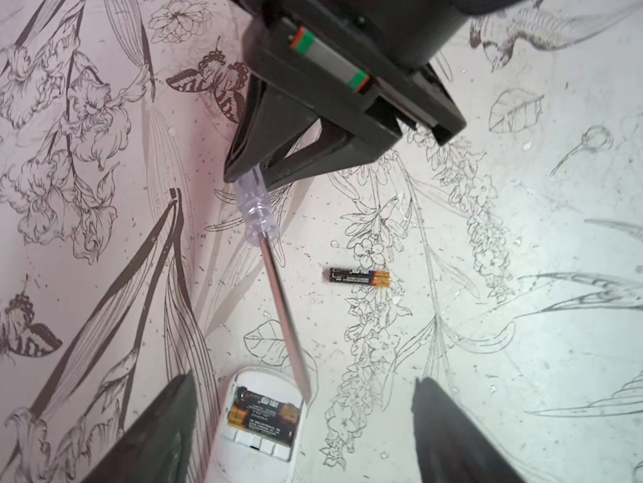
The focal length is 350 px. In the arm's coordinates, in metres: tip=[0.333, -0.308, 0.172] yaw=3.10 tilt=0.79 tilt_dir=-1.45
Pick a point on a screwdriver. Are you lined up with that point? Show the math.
Screwdriver: at (251, 189)
Where the gripper would land if it went straight down: (335, 351)
Gap right in the image ≈ -0.032 m
Gap up in the image ≈ 0.079 m
Image right, in the arm's axes = (cos(yaw), sin(yaw)) = (cos(3.10), sin(3.10)) = (-0.999, 0.042)
Image up, in the arm's axes = (-sin(yaw), cos(yaw)) = (-0.042, -0.999)
Move = gap right × image right + gap up × image up = -0.032 × (-0.999, 0.042) + 0.079 × (-0.042, -0.999) = (0.029, -0.080) m
Goal = tip + move = (0.333, -0.308) + (0.029, -0.080) = (0.362, -0.388) m
Length of the move = √(0.029² + (-0.080)²) = 0.085 m
Lined up (within 0.02 m)? 0.085 ≥ 0.02, so no
